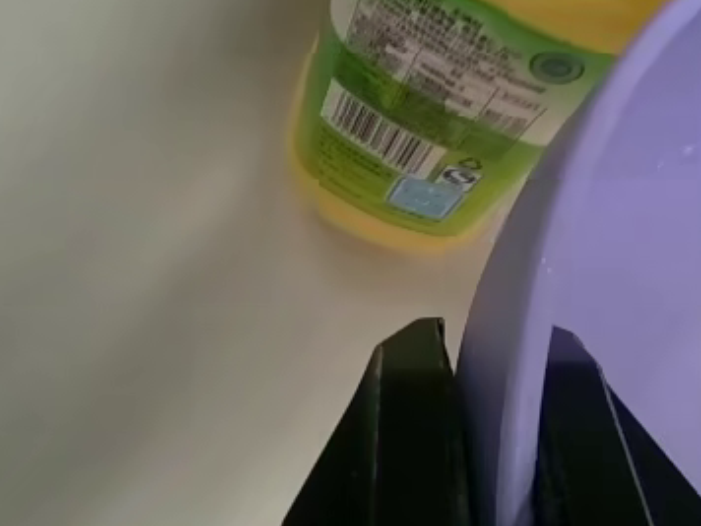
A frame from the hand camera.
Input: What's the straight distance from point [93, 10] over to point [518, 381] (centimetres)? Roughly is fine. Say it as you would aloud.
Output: twenty centimetres
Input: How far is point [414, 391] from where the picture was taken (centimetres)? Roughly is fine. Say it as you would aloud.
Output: seven centimetres
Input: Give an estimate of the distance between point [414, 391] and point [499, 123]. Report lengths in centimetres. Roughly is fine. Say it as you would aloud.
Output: ten centimetres
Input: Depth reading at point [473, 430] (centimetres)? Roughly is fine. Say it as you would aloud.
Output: seven centimetres
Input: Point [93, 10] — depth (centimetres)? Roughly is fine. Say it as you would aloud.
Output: twenty-three centimetres
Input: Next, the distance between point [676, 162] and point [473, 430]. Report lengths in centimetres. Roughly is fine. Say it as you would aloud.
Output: seven centimetres
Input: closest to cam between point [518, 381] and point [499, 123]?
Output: point [518, 381]
